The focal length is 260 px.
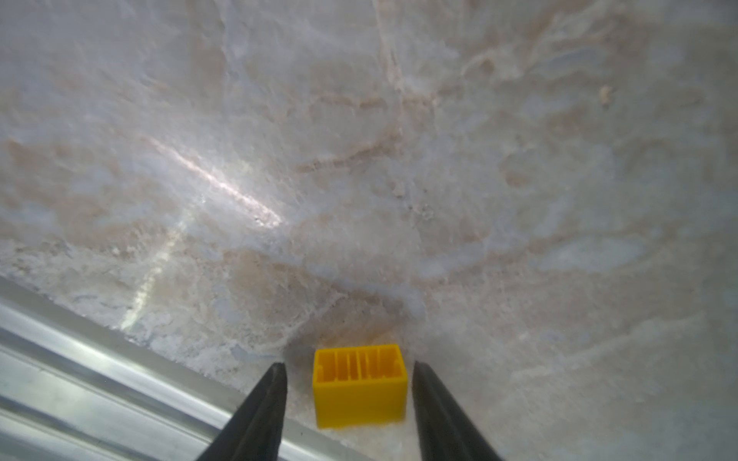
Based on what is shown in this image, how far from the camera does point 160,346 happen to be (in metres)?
0.095

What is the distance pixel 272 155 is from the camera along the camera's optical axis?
0.077 metres

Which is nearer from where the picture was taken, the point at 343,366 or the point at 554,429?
the point at 343,366

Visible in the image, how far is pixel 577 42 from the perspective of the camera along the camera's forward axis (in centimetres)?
7.2

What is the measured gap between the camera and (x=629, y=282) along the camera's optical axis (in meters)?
0.097

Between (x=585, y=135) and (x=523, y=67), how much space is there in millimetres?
29

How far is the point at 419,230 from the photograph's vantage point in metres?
0.086

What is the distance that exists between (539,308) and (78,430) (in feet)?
0.619

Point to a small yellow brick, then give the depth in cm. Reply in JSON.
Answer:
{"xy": [360, 393], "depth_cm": 8.6}

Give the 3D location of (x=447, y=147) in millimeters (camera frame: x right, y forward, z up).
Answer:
(28, 79, 24)

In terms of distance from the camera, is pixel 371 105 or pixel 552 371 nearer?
pixel 371 105

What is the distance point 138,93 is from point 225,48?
0.027 metres

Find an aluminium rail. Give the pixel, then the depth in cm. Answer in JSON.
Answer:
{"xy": [100, 382], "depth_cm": 9.8}

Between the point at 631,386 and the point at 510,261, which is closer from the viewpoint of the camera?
the point at 510,261

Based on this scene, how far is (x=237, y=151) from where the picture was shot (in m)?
0.076

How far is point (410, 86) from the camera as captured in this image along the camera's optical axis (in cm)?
7.3

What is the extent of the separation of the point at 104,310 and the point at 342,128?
0.328 ft

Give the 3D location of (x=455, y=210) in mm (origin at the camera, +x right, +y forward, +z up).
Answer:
(33, 85, 6)

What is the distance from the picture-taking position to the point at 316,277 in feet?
0.293
